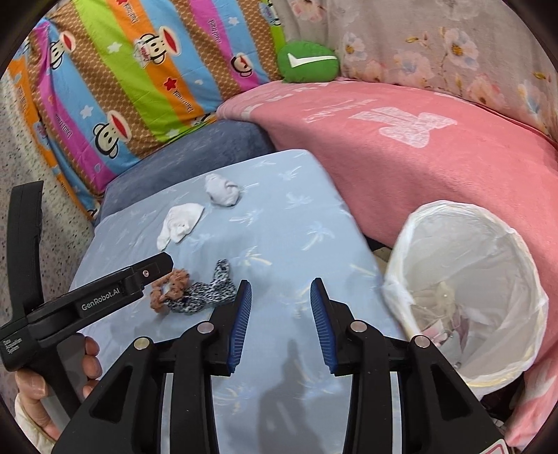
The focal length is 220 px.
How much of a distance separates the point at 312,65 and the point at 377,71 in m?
0.356

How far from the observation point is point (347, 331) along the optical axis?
7.6 cm

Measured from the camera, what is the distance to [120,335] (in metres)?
0.231

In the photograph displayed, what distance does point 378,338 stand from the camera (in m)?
0.069

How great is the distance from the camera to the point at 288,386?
0.532ft

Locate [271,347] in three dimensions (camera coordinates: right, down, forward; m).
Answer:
(-0.009, 0.111, 0.193)

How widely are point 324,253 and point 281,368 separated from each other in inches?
5.61

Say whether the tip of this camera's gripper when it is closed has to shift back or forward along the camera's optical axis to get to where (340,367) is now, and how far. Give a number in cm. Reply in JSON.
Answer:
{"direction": "back", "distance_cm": 6.4}

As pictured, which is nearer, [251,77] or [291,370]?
[291,370]

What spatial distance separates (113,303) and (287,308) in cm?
16.8

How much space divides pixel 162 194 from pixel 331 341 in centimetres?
55.5

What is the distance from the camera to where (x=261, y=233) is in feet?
1.013

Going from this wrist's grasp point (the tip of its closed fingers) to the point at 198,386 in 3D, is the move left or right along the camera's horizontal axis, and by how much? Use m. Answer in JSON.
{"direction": "left", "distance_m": 0.025}

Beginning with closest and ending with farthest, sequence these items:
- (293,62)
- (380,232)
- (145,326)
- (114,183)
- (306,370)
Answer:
(306,370), (145,326), (380,232), (114,183), (293,62)

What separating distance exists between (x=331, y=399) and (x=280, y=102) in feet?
2.788

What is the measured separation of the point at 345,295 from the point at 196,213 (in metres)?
0.296

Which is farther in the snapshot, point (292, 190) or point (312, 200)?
point (292, 190)

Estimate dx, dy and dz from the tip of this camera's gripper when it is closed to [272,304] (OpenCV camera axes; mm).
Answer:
(-10, 38, 98)

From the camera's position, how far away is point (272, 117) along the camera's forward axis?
629 mm

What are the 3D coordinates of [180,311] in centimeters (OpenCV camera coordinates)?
(-12.6, 9.6, 24.0)

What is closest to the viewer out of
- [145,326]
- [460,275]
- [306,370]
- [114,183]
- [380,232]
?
[306,370]

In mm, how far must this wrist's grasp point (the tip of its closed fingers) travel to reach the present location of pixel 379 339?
71

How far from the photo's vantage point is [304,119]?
510 mm

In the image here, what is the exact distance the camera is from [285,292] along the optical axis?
0.234m

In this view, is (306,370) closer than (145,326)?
Yes

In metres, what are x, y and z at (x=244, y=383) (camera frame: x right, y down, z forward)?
(-0.035, 0.142, 0.171)

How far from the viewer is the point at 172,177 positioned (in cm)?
65.7
